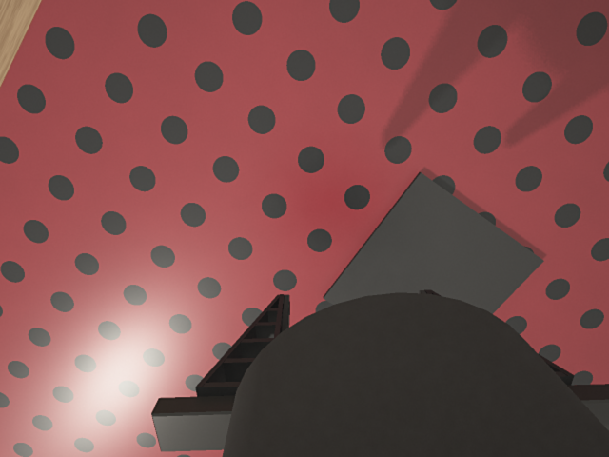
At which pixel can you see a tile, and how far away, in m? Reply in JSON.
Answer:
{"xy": [436, 253], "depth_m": 0.200}

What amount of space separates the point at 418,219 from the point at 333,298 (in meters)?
0.068

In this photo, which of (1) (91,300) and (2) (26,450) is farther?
(2) (26,450)

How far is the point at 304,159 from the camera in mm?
187

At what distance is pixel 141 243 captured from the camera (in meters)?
0.203

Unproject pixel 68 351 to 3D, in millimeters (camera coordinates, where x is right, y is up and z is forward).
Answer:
(-156, -81, 228)

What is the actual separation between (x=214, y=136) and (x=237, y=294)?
0.309 ft

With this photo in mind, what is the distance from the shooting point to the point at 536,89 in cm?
17.5

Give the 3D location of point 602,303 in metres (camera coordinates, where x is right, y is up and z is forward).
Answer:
(0.183, -0.046, 0.212)

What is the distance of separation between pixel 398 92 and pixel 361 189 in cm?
5.3

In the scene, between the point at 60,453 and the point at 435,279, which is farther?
the point at 60,453

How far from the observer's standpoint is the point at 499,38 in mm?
168

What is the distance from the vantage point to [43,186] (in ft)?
0.634

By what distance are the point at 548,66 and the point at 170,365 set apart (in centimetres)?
27.7

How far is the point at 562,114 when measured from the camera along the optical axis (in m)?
0.178

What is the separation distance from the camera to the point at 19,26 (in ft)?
3.038

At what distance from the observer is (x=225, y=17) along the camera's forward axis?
166 millimetres

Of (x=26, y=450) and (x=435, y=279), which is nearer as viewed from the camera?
(x=435, y=279)
